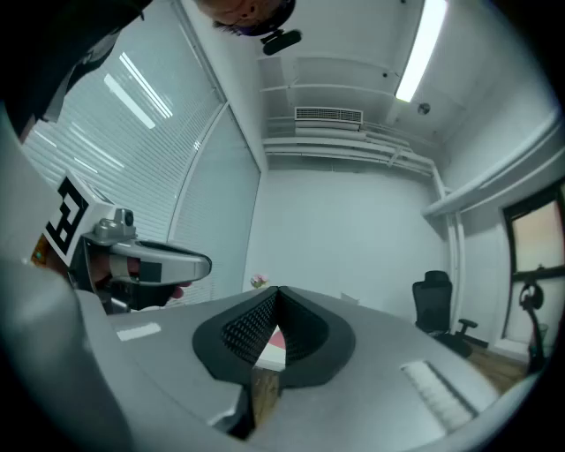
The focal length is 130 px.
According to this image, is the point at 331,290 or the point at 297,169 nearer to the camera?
the point at 331,290

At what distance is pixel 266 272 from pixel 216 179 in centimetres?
133.0

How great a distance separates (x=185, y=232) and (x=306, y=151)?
1.95m

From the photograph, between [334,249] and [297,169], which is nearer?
[334,249]

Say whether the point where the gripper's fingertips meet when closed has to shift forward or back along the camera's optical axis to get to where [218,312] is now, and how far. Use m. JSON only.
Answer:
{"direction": "back", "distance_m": 0.048}

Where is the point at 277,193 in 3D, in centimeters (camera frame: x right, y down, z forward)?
(-6.9, -48.0, 216.9)

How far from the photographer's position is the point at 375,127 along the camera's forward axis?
1.61m

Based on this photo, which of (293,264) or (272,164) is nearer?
(293,264)

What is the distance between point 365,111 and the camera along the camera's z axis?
1539 millimetres

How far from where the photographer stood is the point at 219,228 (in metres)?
1.13

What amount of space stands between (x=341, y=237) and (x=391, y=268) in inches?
35.19

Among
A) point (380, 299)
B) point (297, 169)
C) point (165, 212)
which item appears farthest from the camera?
point (297, 169)

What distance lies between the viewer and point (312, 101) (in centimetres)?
161.9

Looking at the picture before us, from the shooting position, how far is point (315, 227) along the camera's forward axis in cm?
190.8

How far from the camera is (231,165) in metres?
1.25

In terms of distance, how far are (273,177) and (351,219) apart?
1474 mm

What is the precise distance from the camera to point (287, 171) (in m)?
2.30

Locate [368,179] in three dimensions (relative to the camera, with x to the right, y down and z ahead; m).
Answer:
(1.514, -0.755, 2.038)

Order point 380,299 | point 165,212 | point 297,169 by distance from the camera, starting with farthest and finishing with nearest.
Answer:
point 297,169 > point 380,299 > point 165,212

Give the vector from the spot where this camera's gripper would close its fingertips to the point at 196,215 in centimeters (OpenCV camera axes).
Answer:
(-59.2, -10.2, 73.9)

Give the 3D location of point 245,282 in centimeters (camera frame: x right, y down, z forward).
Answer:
(-45.9, 75.7, 159.5)

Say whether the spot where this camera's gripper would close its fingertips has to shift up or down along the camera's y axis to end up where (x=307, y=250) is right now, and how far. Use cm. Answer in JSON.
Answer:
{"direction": "down", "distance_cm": 32.9}

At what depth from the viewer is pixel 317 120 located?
1546mm

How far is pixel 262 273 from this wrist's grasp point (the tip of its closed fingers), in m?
1.81

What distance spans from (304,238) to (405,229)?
1660 millimetres

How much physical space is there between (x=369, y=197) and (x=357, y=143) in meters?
0.86

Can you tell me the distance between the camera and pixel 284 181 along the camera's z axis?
2237 mm
